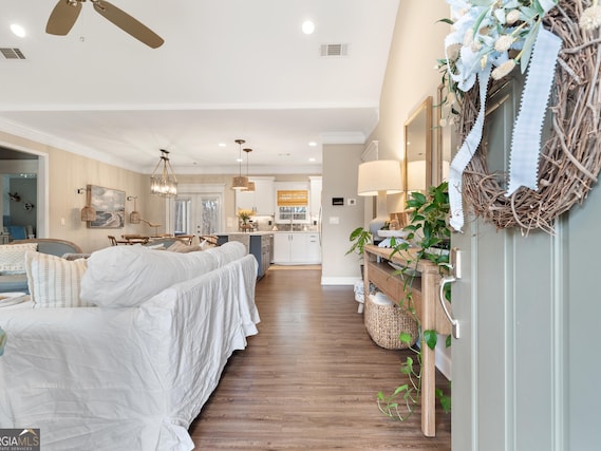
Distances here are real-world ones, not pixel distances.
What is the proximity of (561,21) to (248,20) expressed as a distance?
11.6 ft

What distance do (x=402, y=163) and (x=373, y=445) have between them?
7.60 ft

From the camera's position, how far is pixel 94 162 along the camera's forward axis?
256 inches

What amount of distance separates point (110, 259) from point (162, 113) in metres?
3.79

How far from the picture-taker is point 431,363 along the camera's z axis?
1.49 meters

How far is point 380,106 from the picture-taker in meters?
3.95

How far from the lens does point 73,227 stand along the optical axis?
598cm

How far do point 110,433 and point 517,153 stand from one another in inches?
72.3

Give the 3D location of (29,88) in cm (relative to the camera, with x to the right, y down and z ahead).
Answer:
(-369, -187, 411)

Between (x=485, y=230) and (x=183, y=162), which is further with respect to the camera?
(x=183, y=162)

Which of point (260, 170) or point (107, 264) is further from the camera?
point (260, 170)

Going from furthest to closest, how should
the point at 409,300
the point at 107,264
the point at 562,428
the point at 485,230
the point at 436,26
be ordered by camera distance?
the point at 436,26, the point at 409,300, the point at 107,264, the point at 485,230, the point at 562,428

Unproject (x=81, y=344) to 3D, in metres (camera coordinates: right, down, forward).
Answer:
(-0.97, 0.53, 1.33)

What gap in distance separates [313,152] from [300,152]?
29 centimetres

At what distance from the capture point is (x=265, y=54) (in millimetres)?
3532

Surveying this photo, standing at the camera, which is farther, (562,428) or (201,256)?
(201,256)

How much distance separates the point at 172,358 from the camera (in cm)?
135

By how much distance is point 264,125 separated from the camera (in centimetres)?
484

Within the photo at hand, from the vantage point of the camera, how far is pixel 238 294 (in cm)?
258

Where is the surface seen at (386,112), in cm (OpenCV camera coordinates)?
(108, -143, 365)

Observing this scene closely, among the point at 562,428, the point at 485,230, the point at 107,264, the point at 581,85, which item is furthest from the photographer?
the point at 107,264

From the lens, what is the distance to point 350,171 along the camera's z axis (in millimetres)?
5365

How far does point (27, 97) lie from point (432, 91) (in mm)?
5328
